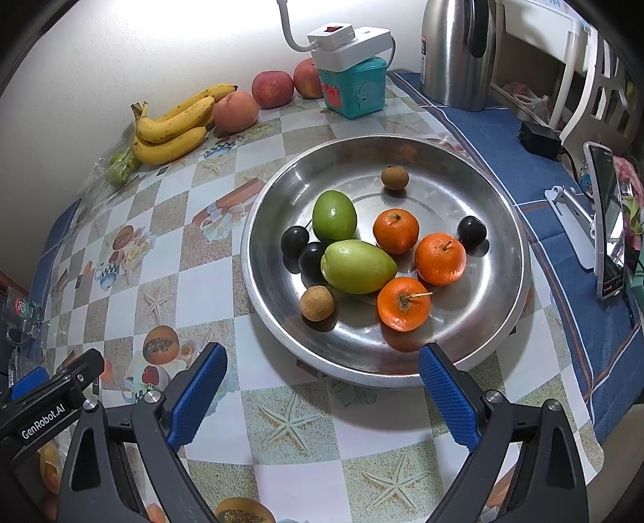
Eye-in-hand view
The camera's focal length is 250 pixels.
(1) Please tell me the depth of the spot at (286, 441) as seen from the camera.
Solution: 0.149 m
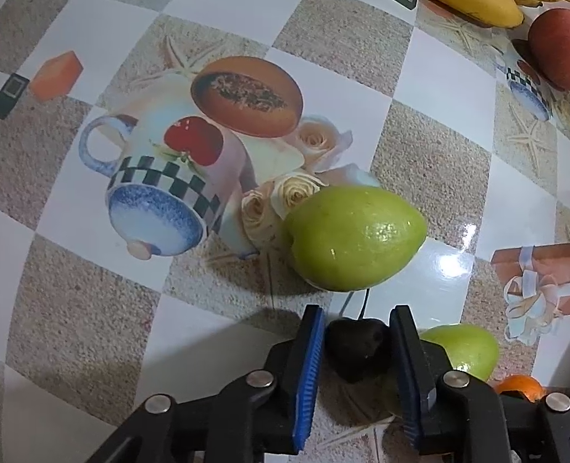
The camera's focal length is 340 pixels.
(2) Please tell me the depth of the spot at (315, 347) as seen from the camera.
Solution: 0.097 m
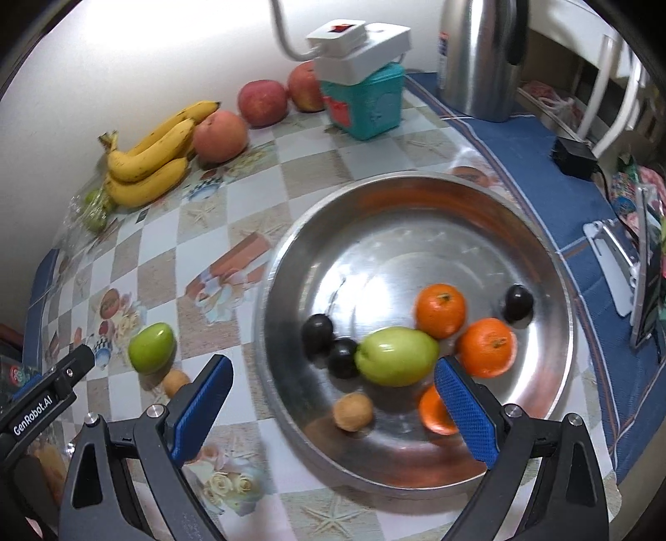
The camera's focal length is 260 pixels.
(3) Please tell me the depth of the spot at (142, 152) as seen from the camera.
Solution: 0.245 m
